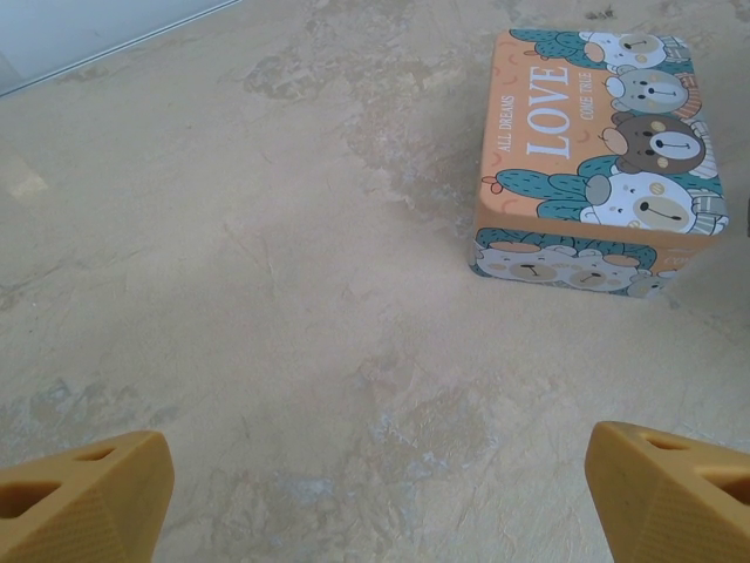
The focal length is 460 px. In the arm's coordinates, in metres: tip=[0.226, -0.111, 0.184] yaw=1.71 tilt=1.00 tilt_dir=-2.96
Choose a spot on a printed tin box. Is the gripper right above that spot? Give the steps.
Printed tin box: pixel (600, 198)
Where the gripper would land: (397, 513)
Offset right in the picture ≈ 0.118 m
Offset up in the picture ≈ 0.148 m
Picture right, in the arm's axes = (cos(yaw), sin(yaw)) = (cos(1.71), sin(1.71)) = (-0.139, 0.990)
Picture up, in the arm's axes = (-sin(yaw), cos(yaw)) = (-0.990, -0.139)
Move = offset right · picture right + offset up · picture up = 0.118 · (-0.139, 0.990) + 0.148 · (-0.990, -0.139) = (-0.163, 0.096) m
Goal = tip + move = (0.226, -0.111) + (-0.163, 0.096) = (0.063, -0.015) m
Length of the move = √((-0.163)² + 0.096²) = 0.189 m
Lined up (within 0.02 m)? 0.189 ≥ 0.02, so no
